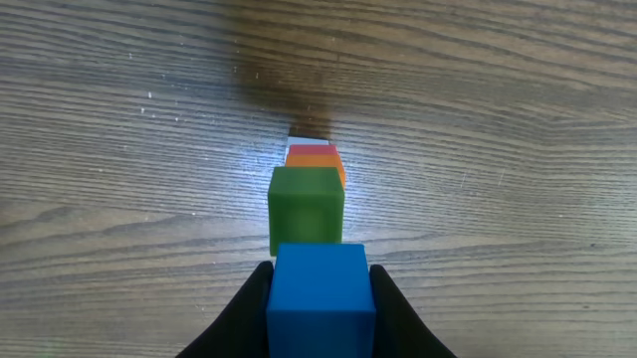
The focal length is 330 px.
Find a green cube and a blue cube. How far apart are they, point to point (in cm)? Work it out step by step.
Green cube: at (306, 194), depth ≈ 11.4 cm
Blue cube: at (321, 308), depth ≈ 7.5 cm
Difference across the image ≈ 2.5 cm
Depth difference = 11.4 - 7.5 = 3.9 cm
Straight-line distance = √(difference across the image² + depth difference²) = √(2.5² + 3.9²) = 4.6 cm
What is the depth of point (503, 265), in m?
0.25
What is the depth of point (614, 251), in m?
0.25
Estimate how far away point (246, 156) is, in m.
0.21
